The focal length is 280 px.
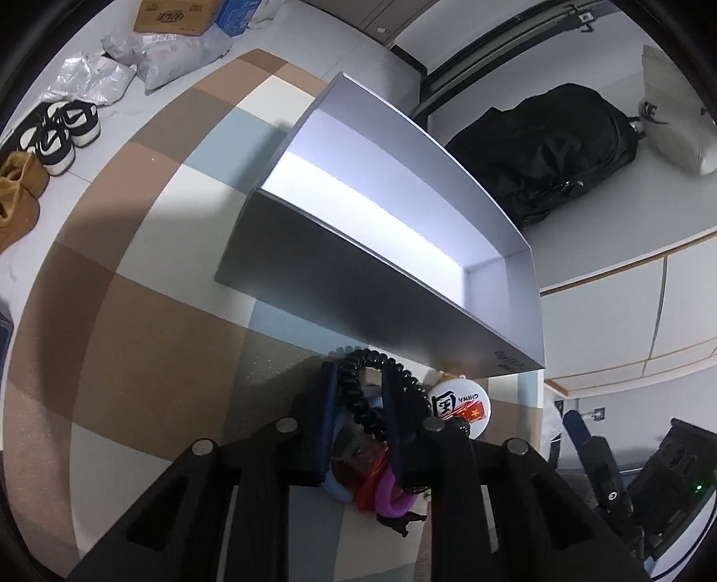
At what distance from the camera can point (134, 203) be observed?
8.6cm

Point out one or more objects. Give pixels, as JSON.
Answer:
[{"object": "black bead bracelet", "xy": [359, 403]}]

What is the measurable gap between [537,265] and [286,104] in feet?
1.631

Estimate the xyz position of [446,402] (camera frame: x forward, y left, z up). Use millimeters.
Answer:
(147, -51, -56)

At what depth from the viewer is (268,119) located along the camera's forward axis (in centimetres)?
14.1

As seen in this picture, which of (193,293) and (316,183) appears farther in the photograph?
(316,183)

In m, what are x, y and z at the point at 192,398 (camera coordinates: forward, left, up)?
(0.087, 0.063, -0.035)

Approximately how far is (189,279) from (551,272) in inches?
20.94

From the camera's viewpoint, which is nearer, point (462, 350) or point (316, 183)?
point (462, 350)

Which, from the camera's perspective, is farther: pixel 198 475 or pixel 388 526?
pixel 388 526

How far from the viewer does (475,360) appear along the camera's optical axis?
14.1 centimetres

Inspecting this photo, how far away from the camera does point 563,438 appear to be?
1.224m

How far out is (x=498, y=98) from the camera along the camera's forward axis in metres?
0.716

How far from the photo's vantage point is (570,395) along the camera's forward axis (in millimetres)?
1314

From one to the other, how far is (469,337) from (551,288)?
1.418 ft

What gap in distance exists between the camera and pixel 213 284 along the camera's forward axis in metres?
0.104

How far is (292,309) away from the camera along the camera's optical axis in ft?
0.387

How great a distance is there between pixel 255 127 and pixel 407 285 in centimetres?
13.7
